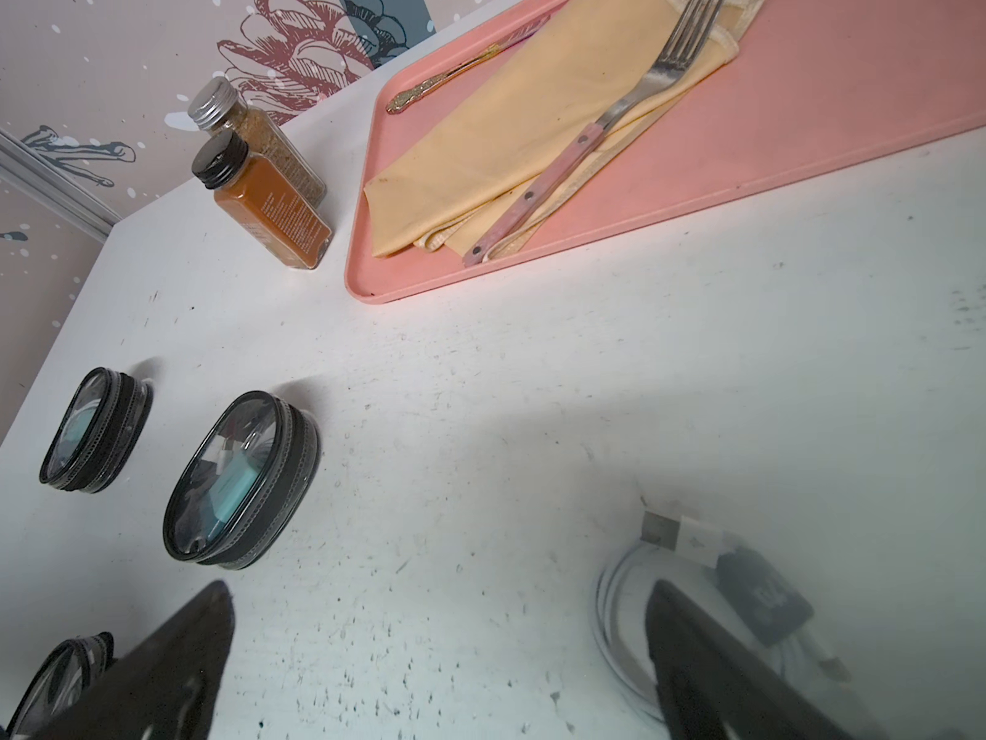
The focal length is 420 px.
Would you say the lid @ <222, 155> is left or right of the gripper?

left

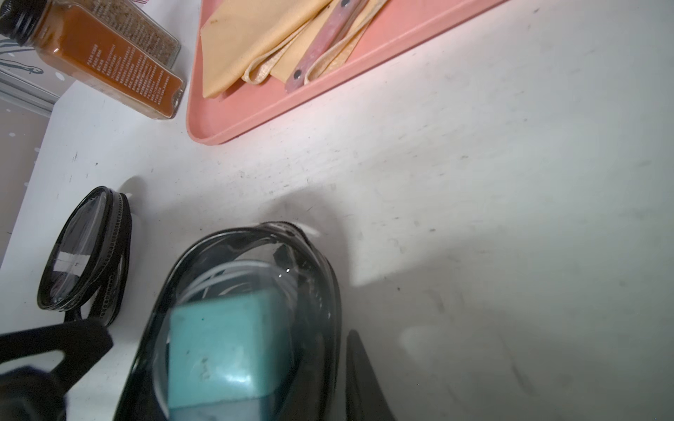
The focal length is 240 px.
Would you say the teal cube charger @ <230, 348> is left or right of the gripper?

left

